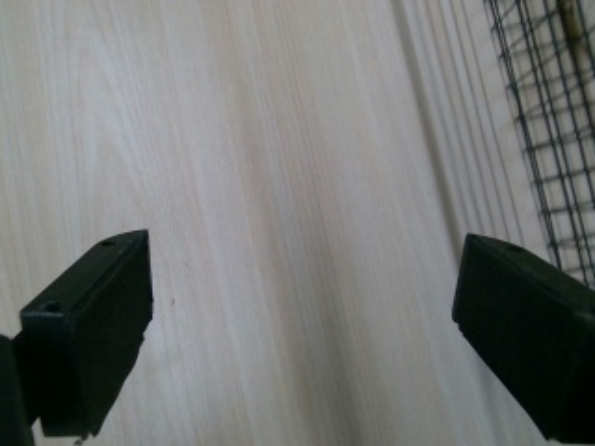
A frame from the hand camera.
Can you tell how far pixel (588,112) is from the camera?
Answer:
17.7 cm
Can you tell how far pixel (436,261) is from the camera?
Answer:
17.5 cm
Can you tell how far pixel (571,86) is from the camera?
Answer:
17.8 cm
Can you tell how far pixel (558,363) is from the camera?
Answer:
7.1 cm
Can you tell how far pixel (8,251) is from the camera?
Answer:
17.0 cm
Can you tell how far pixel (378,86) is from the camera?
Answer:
17.7 cm
